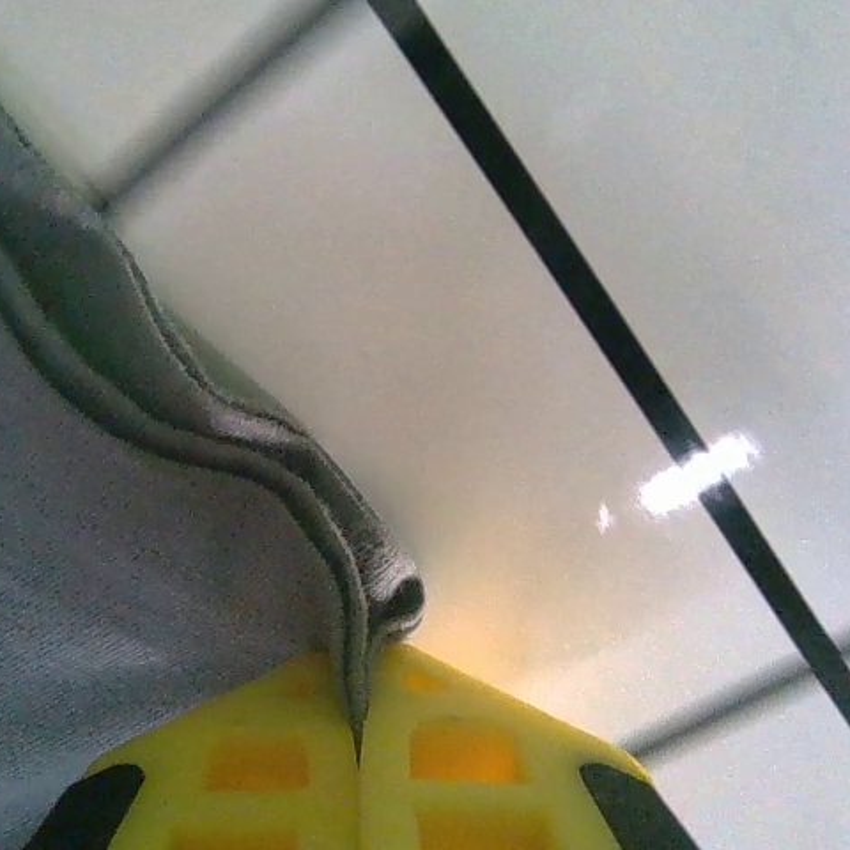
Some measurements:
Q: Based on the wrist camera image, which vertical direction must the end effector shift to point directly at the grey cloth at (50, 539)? up
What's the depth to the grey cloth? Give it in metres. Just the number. 0.085
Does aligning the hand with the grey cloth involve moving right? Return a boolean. False
